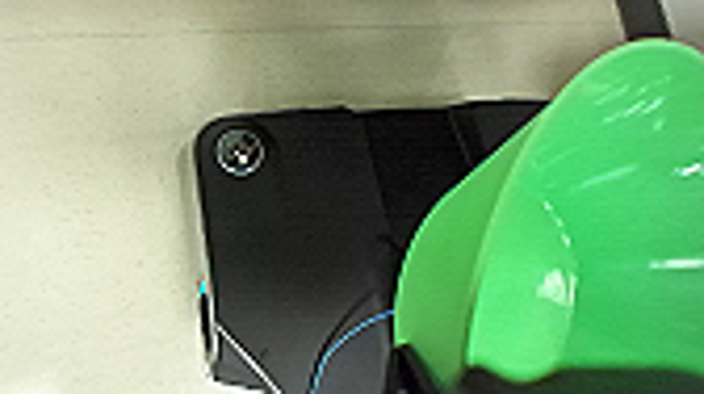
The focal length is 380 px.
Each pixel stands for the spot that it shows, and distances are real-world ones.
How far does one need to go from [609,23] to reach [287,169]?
4.140ft

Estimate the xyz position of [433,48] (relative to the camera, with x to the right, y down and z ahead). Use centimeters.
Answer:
(20.5, -37.3, 95.2)

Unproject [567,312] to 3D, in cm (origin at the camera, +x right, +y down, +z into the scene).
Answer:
(11.1, 5.9, 19.5)

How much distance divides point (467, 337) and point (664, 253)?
127mm

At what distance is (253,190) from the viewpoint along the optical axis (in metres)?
0.456

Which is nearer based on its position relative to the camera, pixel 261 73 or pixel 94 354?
pixel 94 354

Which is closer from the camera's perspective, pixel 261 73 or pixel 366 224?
pixel 366 224

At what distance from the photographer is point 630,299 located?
0.186 m

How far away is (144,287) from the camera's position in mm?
671

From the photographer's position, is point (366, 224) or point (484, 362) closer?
point (484, 362)

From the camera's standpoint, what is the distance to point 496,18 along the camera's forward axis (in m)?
1.040

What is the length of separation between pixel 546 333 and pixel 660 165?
9.7 centimetres

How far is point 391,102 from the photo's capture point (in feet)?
2.900

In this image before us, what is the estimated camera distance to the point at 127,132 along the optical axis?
2.310ft

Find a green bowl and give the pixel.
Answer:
(588,220)

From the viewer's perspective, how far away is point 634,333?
0.182m

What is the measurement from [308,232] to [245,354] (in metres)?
0.148

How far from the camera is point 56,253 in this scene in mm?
645
